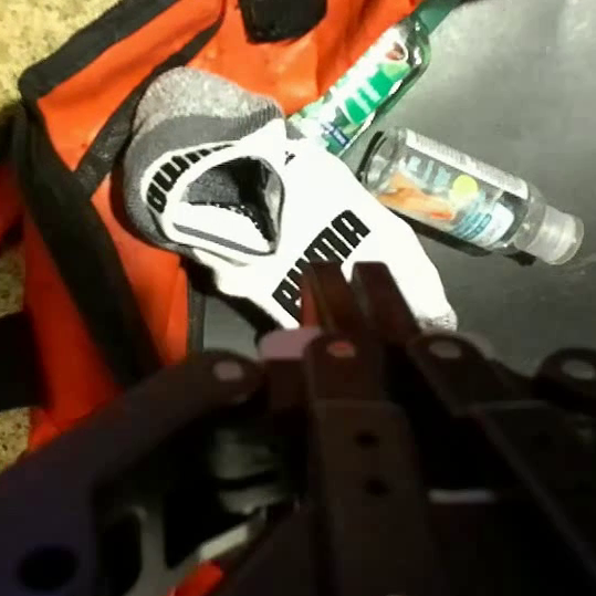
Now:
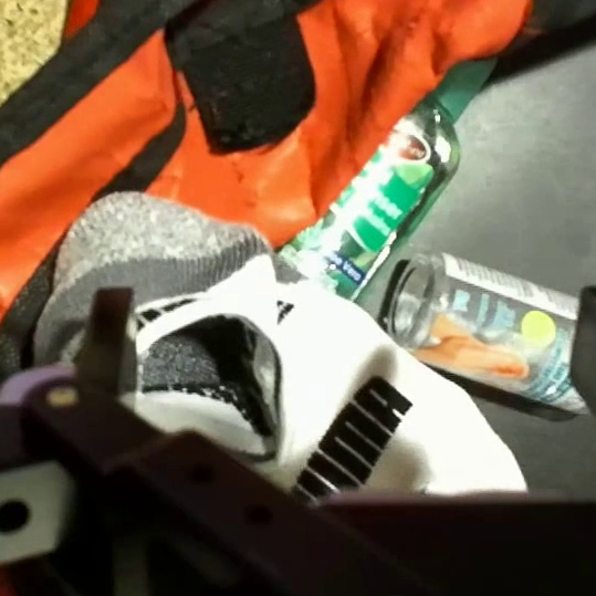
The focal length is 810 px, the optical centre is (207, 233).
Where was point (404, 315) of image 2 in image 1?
[374, 171]
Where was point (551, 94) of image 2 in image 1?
[508, 15]
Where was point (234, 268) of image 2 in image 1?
[259, 126]
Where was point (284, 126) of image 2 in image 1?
[302, 28]
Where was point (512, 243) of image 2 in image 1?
[462, 125]
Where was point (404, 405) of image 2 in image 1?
[364, 231]
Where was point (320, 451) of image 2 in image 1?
[303, 256]
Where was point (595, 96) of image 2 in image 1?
[541, 19]
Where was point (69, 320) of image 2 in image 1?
[149, 151]
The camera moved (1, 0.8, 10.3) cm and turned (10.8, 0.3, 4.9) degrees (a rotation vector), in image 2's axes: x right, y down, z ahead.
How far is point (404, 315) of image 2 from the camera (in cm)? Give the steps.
Same point in image 1: (374, 171)
Lens distortion: small
With the camera's turn undone = (374, 171) rotated by (-10.8, -0.3, -4.9) degrees = (370, 310)
Parallax in x = 370 - 404 = -34 px
Pixels from centre = 370 - 207 = 163 px
Depth = (focal length * move right - pixels from centre * move ahead) / parallax = (810 * 1 - 163 * 10.3) / (-34) = (810 - 1678.9) / (-34) = -868.9 / (-34) = 25.6 cm
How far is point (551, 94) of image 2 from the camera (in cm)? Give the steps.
Same point in image 1: (508, 15)
Lens distortion: small
With the camera's turn undone = (508, 15) rotated by (-10.8, -0.3, -4.9) degrees = (480, 149)
Parallax in x = 480 - 551 = -71 px
Pixels from centre = 480 - 207 = 273 px
Depth = (focal length * move right - pixels from centre * move ahead) / parallax = (810 * 1 - 273 * 10.3) / (-71) = (810 - 2811.9) / (-71) = -2001.9 / (-71) = 28.2 cm
